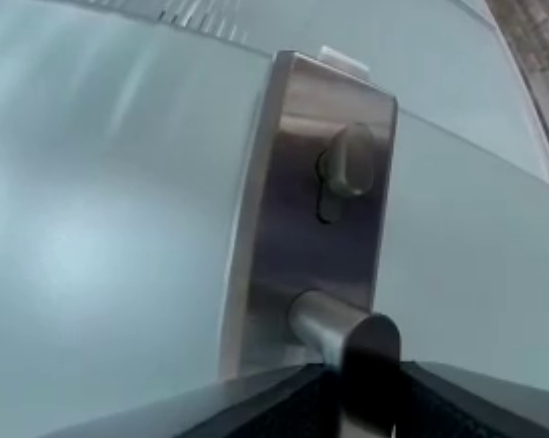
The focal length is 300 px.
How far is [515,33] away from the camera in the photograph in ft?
3.118

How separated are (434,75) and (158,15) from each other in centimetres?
65.2

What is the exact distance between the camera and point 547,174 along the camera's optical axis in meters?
0.729

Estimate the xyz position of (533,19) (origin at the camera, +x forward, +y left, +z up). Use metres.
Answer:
(0.855, -1.058, 0.888)

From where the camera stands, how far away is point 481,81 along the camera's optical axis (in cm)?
77.4

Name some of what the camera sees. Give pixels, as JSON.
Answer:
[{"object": "steel backplate", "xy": [315, 176]}]

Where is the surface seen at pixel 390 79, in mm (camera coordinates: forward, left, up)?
(605, -246, 314)

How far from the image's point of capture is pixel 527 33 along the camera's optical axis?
2.901 feet

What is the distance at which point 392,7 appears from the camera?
0.736 meters

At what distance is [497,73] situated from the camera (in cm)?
85.4

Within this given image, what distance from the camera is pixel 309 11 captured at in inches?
23.45

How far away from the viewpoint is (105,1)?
42.4 cm
